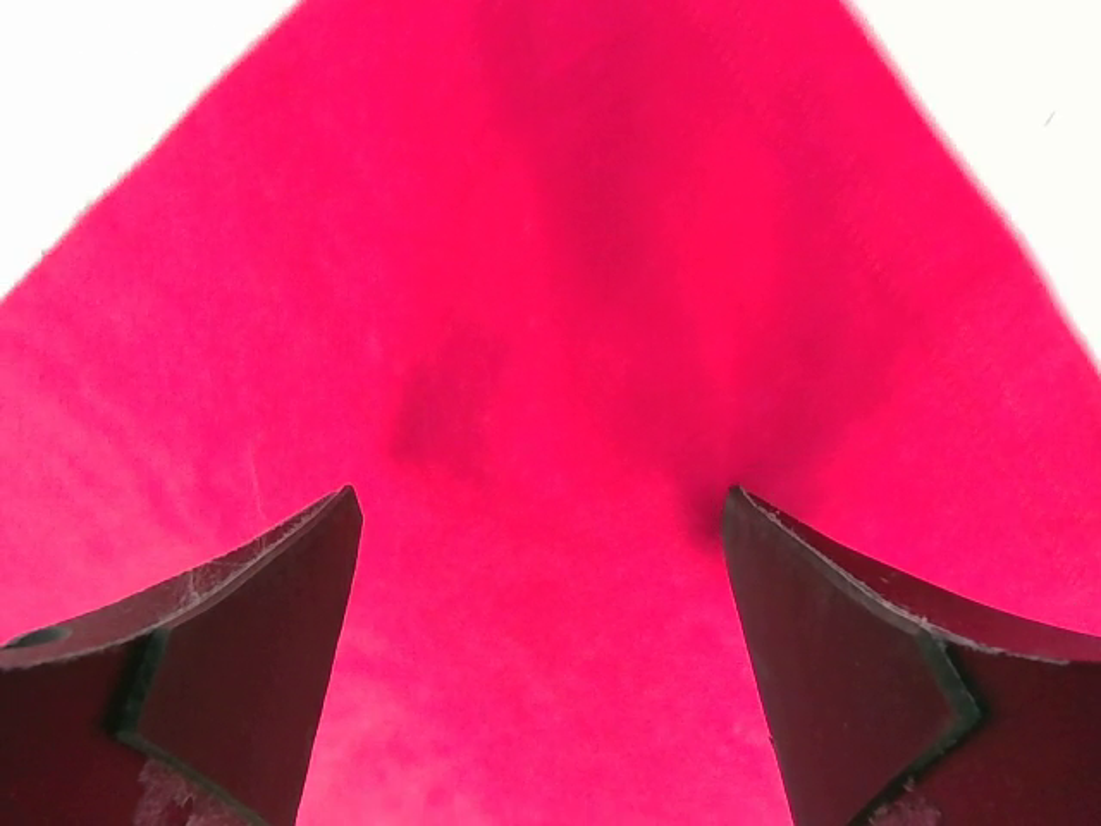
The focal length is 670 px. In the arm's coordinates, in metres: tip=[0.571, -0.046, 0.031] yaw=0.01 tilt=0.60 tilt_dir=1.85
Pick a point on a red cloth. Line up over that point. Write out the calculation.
Red cloth: pixel (541, 274)
Going straight down, the gripper lands at: (548, 487)
Error right in the image: about -0.001 m
Error up in the image: about 0.050 m
Image right, in the arm's axes = (cos(yaw), sin(yaw)) = (cos(0.01), sin(0.01)) = (1.000, 0.010)
Image up, in the arm's axes = (-sin(yaw), cos(yaw)) = (-0.010, 1.000)
Move = error right * image right + error up * image up = -0.001 * (1.000, 0.010) + 0.050 * (-0.010, 1.000) = (-0.002, 0.050) m
Goal = tip + move = (0.571, -0.046) + (-0.002, 0.050) = (0.569, 0.004) m
Length of the move = sqrt((-0.002)^2 + 0.050^2) = 0.050 m
Lined up already (within 0.02 m)? 0.050 >= 0.02, so no
